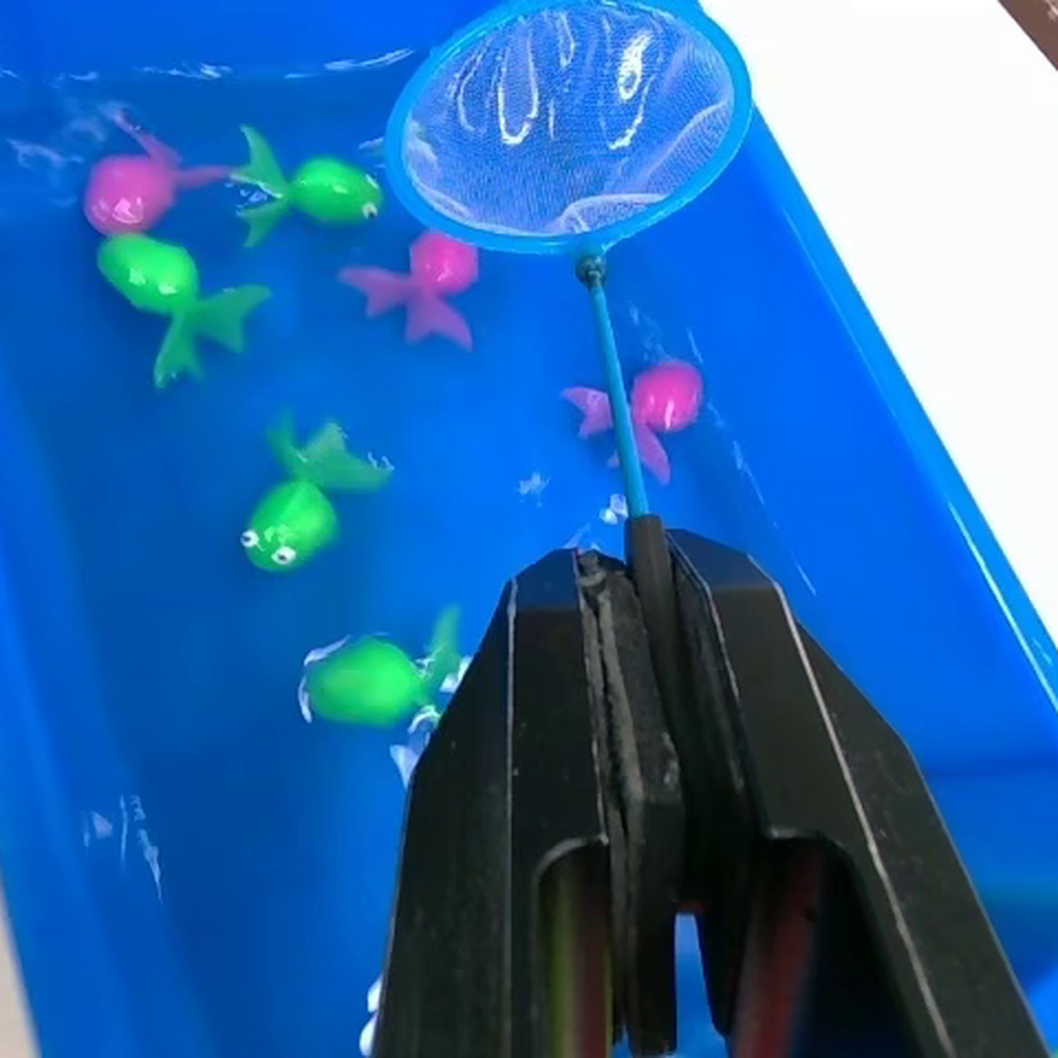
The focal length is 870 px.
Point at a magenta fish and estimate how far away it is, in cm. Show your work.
Location: (441, 263)
Edge pixels: (338, 274), (462, 292)
Apparent size = √((462 − 338)² + (292 − 274)²) = 125 px
Physical size ≈ 3.3 cm
Depth = focal length × physical size / apparent size = 870 × 3.3 / 125 = 23.0 cm
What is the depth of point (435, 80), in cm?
17.8
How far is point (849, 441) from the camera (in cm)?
20.8
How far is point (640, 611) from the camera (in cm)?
7.8
